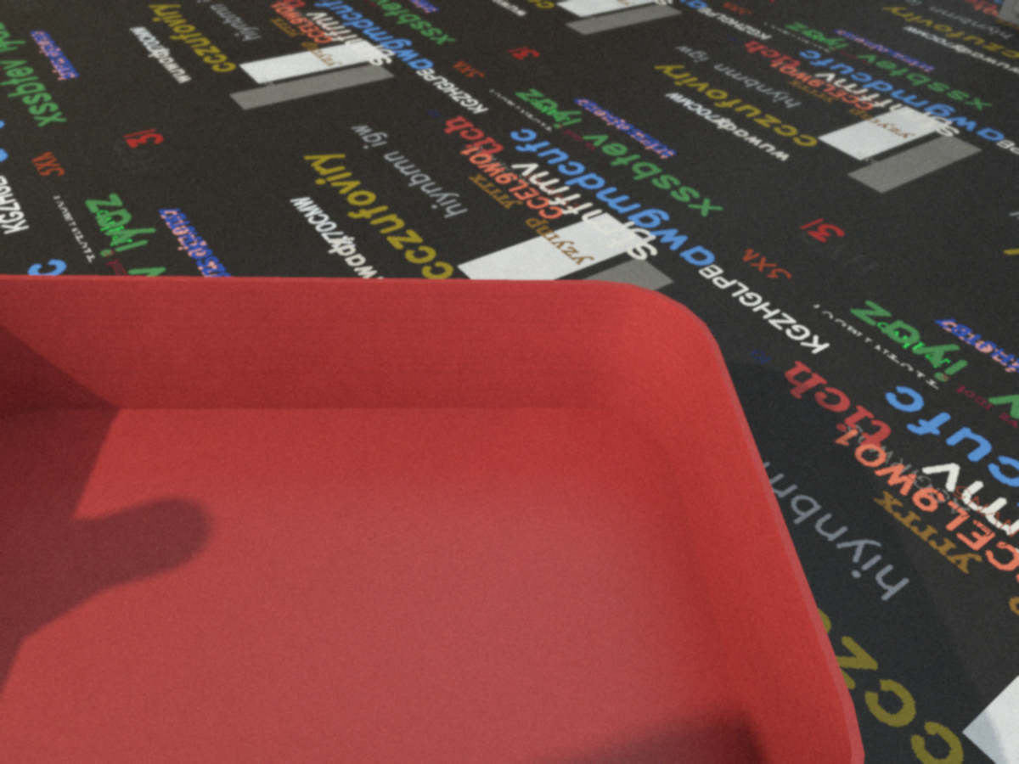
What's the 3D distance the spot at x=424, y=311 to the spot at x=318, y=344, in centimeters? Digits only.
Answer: 4.5
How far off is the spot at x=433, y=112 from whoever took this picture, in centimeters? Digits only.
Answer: 56.0
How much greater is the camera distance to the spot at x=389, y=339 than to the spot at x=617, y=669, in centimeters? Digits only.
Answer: 5.5
